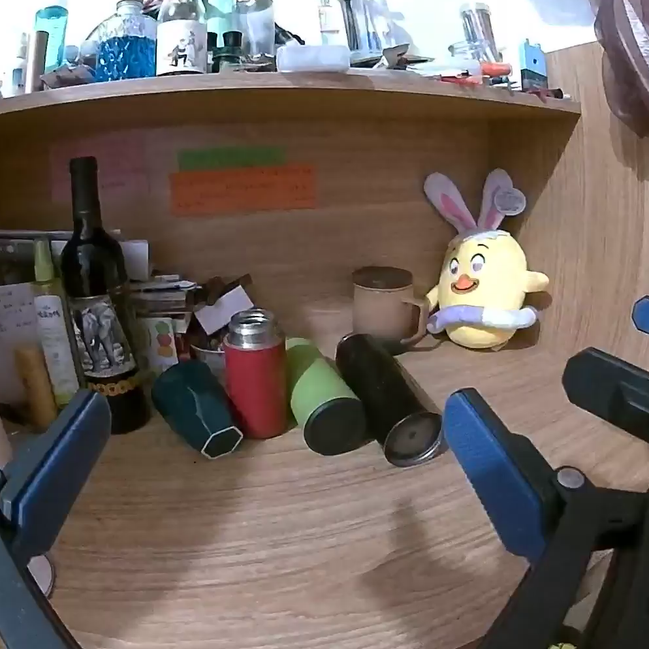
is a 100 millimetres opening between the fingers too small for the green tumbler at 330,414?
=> No
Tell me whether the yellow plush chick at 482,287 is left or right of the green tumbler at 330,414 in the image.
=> right
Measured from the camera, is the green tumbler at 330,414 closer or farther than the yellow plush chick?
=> closer
